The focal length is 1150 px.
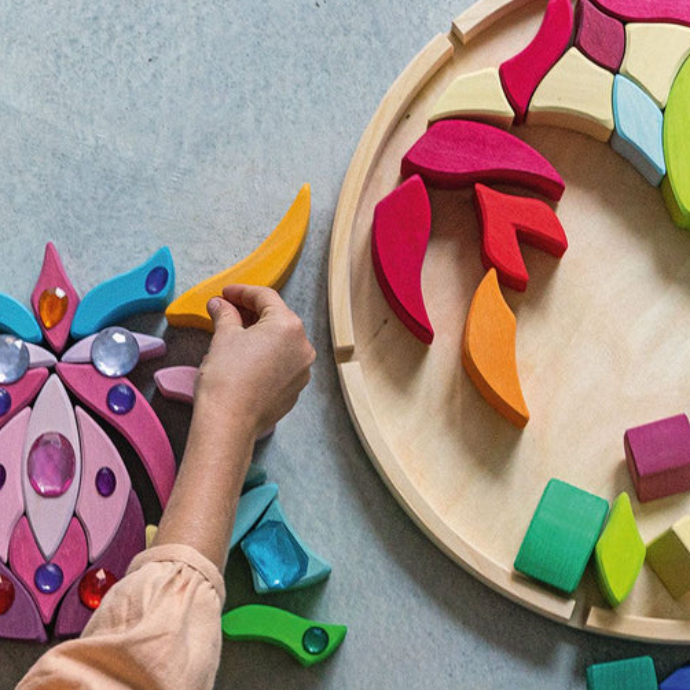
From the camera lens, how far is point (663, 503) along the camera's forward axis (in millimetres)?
883

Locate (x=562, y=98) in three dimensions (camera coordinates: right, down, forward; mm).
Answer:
(168, -188, 908)

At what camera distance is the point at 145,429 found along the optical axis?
88cm

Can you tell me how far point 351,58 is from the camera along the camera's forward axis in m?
0.98

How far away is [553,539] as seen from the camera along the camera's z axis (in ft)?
2.82

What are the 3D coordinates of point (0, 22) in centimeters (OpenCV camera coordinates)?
(-28, -26, 99)

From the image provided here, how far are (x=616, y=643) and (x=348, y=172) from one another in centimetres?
43

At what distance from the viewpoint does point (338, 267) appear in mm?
909

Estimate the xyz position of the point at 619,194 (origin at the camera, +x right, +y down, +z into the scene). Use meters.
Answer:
(0.22, -0.12, 0.93)

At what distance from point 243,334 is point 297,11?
0.31 meters

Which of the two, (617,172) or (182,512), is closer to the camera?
(182,512)

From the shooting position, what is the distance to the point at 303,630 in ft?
2.84

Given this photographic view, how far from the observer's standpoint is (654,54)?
92cm

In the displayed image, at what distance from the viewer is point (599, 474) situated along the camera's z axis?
0.89 metres

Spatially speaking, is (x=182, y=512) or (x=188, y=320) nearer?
(x=182, y=512)

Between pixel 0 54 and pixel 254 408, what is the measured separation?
1.30 ft

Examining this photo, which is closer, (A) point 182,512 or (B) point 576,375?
(A) point 182,512

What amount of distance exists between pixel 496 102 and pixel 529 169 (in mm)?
58

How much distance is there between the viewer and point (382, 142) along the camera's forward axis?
36.5 inches

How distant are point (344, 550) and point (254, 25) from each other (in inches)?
17.3

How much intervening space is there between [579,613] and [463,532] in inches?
4.3
